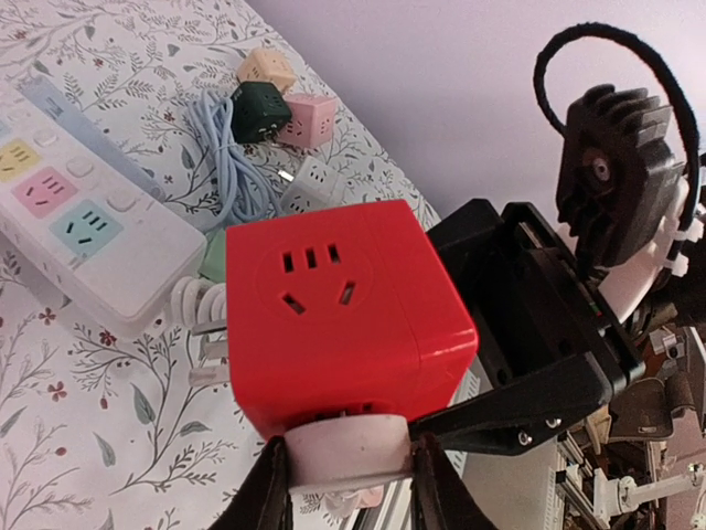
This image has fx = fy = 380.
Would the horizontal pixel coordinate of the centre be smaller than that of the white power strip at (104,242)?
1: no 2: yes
1
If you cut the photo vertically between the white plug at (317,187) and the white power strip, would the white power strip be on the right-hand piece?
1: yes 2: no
2
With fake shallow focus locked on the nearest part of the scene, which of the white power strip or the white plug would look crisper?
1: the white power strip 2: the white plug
1
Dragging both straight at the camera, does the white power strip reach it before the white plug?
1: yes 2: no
1
